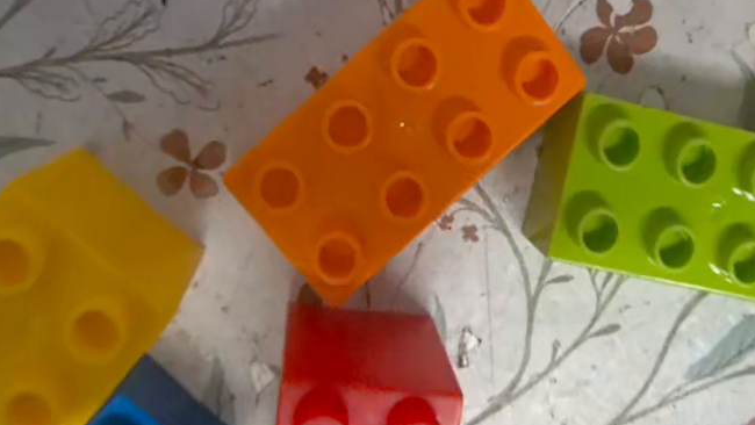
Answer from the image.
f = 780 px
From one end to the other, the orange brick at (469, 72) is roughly 0.060 meters.
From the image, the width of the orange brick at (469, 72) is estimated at 0.029 meters.
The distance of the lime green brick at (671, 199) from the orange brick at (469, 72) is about 0.045 meters.
